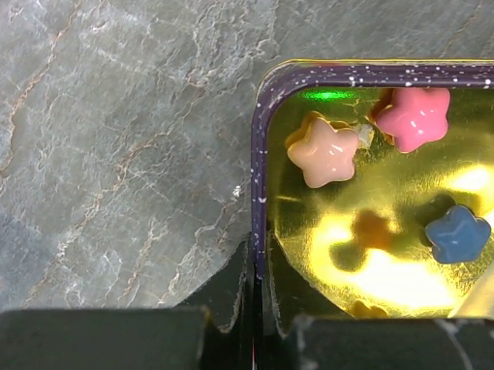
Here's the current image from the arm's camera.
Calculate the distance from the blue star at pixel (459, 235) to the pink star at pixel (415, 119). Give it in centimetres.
6.0 centimeters
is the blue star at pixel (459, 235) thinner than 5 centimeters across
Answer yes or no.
Yes
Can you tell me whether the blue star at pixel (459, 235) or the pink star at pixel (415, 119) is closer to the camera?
The pink star
